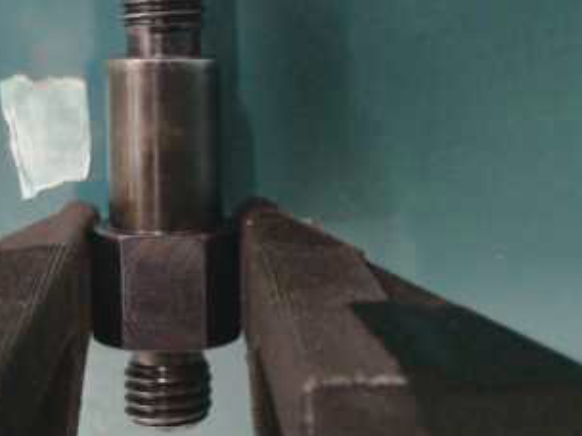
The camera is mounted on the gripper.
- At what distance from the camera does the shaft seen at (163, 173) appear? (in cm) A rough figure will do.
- The shaft seen at (163, 173) sits about 16 centimeters away.
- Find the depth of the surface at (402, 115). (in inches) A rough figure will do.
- Estimated at 7 inches.
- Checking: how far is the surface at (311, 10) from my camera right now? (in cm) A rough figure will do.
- It's about 17 centimeters away.
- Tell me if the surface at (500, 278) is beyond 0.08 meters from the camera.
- Yes.
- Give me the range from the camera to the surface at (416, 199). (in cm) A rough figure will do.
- 18 centimeters.
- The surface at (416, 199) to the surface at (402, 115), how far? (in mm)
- Roughly 13 millimeters in a straight line.
